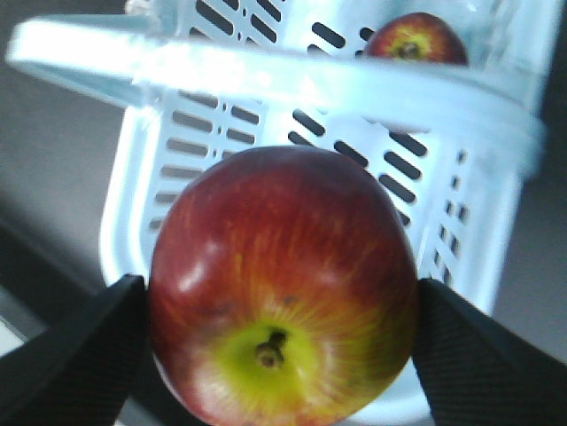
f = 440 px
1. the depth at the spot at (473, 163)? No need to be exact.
0.21 m
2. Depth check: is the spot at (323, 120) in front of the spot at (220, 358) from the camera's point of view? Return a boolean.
False
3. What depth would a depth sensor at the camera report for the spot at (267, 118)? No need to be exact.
0.38 m
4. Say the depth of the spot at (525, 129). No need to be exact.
0.12 m
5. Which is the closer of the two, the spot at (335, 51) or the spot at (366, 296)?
The spot at (366, 296)
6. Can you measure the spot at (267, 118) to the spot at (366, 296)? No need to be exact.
0.30 m
